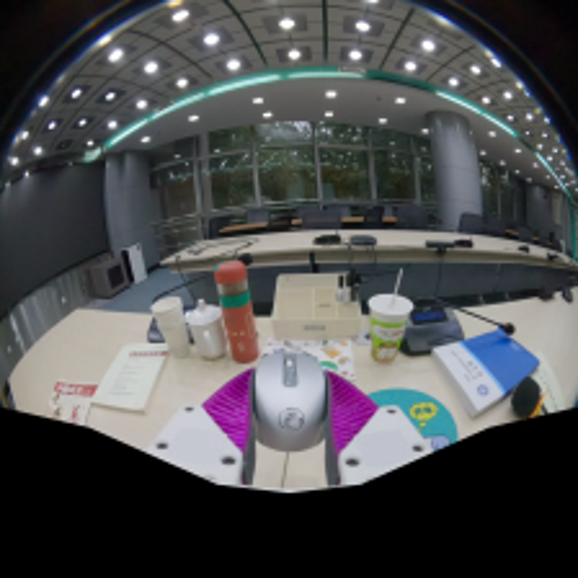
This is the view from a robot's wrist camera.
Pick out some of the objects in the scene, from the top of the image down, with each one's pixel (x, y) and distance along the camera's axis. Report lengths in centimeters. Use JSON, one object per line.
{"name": "red thermos bottle", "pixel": [230, 277], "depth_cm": 42.1}
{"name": "beige desk organizer", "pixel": [305, 308], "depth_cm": 58.1}
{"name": "white paper cup", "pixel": [169, 310], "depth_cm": 46.1}
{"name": "white paper cup", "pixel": [388, 313], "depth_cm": 38.3}
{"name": "white lidded mug", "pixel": [207, 326], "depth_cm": 45.6}
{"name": "white paper cup", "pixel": [176, 334], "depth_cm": 48.8}
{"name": "white booklet", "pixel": [130, 380], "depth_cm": 39.8}
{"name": "teal round mouse pad", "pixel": [429, 416], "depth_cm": 28.2}

